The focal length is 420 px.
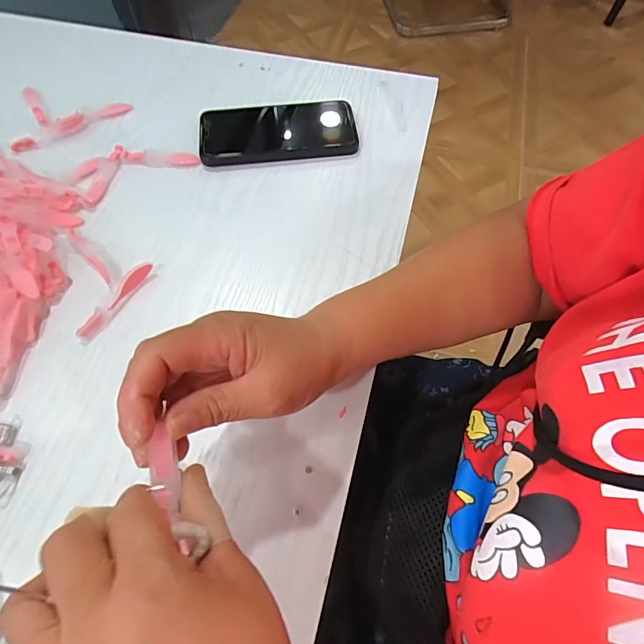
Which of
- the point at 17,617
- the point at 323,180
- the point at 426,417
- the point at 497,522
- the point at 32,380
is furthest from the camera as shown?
the point at 323,180

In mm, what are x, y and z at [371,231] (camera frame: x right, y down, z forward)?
(45, -82, 380)

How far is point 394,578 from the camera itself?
0.290 m

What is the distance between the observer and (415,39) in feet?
5.152

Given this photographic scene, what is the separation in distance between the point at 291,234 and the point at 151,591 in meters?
0.292

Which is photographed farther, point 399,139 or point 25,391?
point 399,139

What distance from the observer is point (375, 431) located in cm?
44.6

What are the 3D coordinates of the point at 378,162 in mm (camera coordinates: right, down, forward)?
(57, -160, 418)

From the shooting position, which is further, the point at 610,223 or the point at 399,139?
the point at 399,139

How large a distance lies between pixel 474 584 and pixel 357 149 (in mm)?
373

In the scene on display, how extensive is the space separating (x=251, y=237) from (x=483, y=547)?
0.293 metres

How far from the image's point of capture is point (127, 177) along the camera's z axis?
41.4 centimetres

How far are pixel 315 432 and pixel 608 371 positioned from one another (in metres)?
0.179

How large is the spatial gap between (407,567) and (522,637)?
0.107 m

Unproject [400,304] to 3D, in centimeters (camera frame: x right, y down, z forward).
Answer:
(5.2, -1.2, 27.7)

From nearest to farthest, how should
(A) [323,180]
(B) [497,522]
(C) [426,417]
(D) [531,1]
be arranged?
1. (B) [497,522]
2. (C) [426,417]
3. (A) [323,180]
4. (D) [531,1]

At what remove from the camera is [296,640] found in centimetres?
23.7

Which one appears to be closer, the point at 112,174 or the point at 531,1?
the point at 112,174

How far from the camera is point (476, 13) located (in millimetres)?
1534

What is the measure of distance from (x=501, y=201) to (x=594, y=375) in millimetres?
1228

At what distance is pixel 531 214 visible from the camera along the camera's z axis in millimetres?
295

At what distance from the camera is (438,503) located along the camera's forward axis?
30.5 cm

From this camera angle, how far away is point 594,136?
1.322 metres
